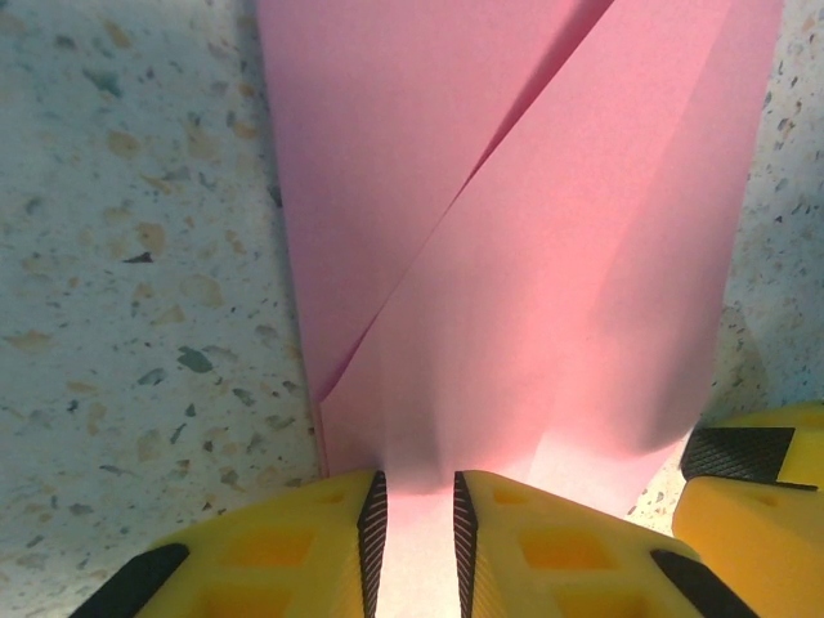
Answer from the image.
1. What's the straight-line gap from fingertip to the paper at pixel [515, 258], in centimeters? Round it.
5 centimeters
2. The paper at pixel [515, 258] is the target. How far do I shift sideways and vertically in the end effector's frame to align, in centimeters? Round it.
2 centimeters right; 4 centimeters up
